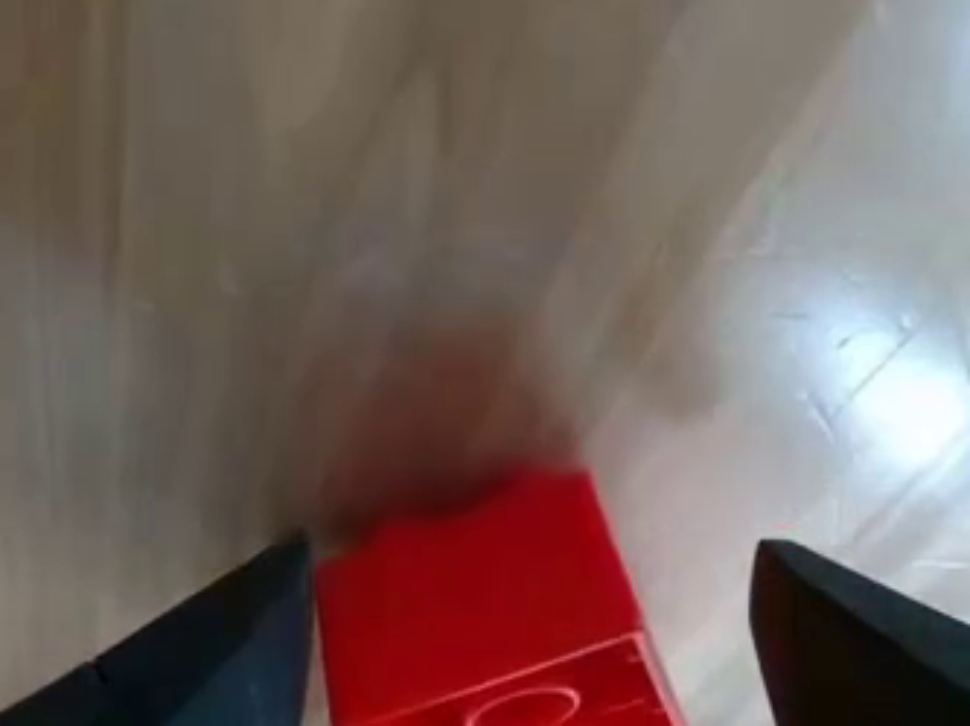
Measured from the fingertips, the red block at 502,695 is 1.5 centimeters away.
